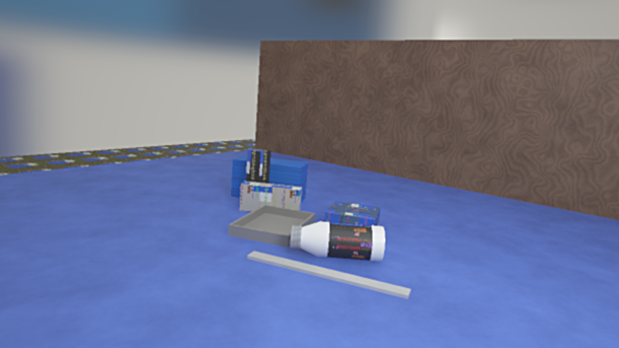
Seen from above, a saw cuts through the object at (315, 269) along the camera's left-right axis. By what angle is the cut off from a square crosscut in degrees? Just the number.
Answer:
68
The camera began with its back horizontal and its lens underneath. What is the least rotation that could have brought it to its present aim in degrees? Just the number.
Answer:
79
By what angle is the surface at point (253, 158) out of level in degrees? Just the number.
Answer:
90
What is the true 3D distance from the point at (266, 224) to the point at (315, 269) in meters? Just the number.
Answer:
0.169
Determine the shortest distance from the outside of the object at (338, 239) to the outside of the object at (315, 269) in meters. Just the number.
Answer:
0.019
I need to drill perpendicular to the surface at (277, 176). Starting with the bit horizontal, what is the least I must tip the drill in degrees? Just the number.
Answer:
0
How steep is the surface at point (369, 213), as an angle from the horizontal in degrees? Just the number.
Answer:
1
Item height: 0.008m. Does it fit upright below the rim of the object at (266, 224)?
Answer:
Yes.
